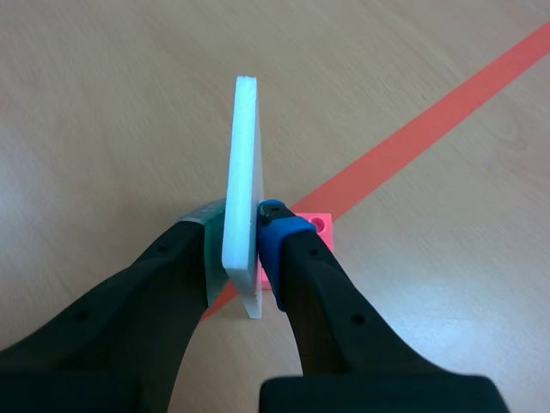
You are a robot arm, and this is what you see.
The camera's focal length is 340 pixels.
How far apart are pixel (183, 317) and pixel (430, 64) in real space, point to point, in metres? 0.243
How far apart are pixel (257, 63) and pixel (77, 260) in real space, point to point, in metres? 0.160
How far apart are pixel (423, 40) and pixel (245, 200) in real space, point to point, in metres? 0.240
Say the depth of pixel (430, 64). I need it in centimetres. 24.3
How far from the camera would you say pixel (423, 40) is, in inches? 9.9
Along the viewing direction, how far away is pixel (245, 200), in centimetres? 8.3
